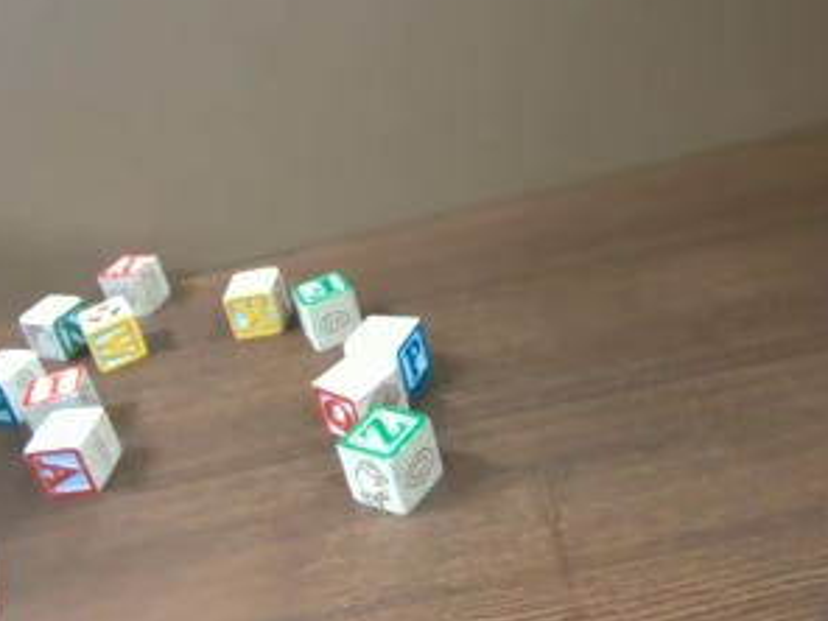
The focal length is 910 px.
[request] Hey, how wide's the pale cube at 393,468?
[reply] ~4.7 cm
